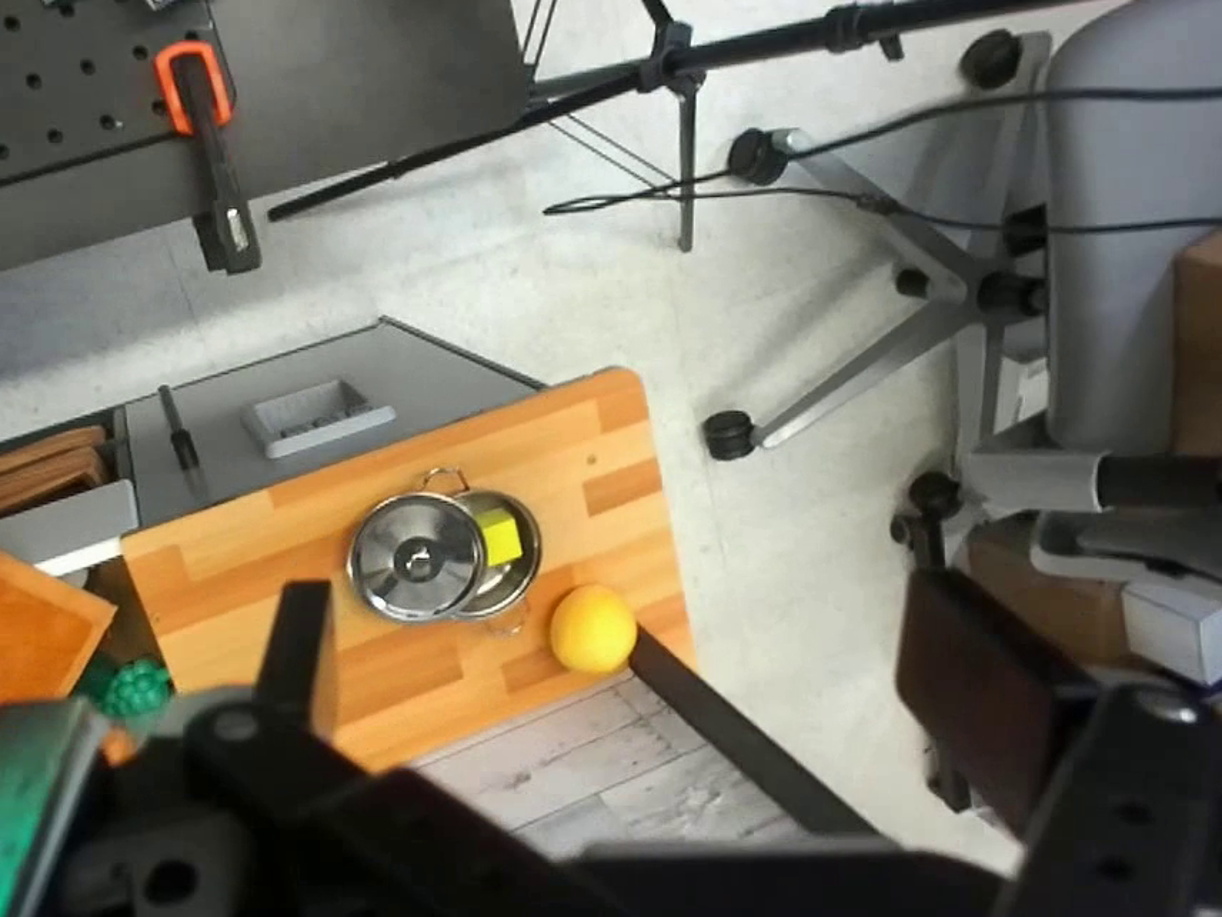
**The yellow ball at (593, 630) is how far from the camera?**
76.7 centimeters

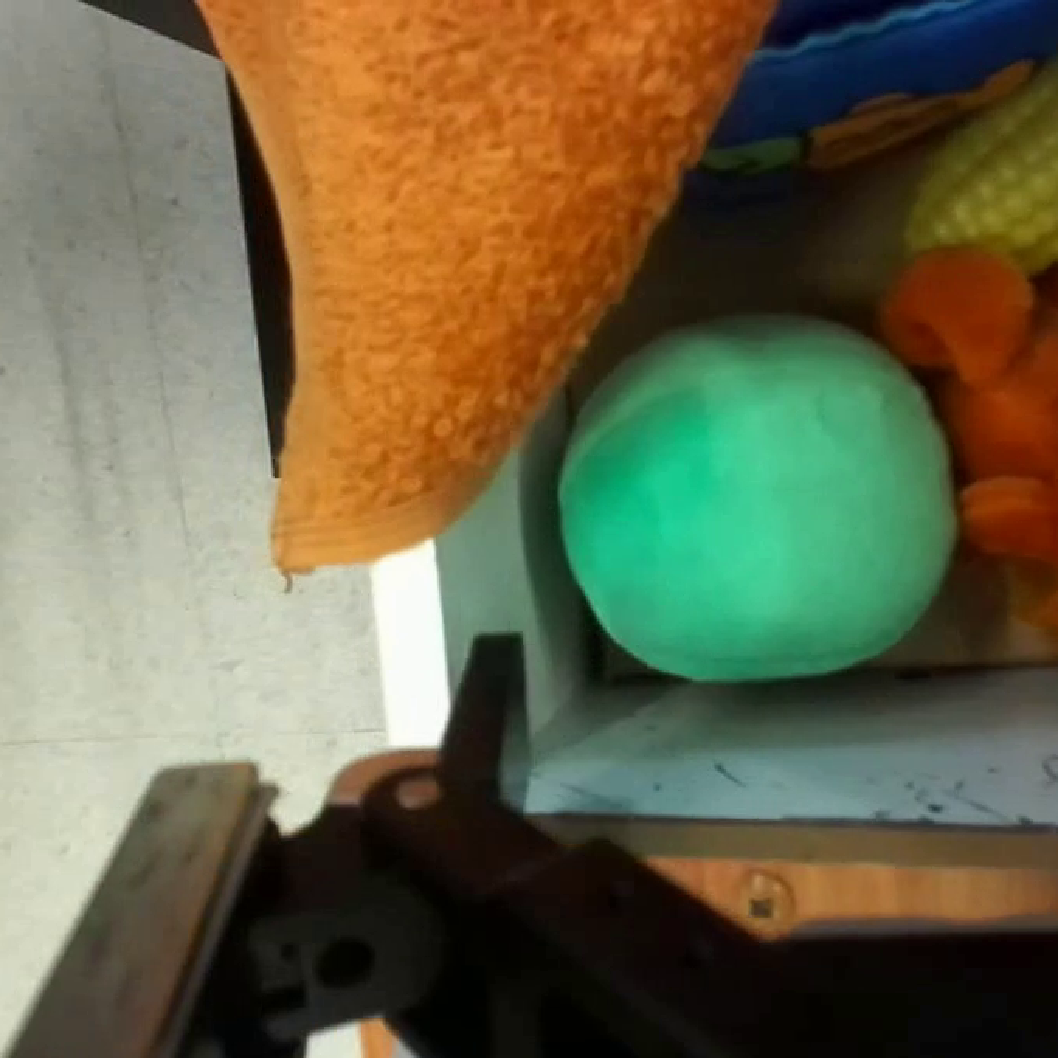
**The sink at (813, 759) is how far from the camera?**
18.2 centimeters

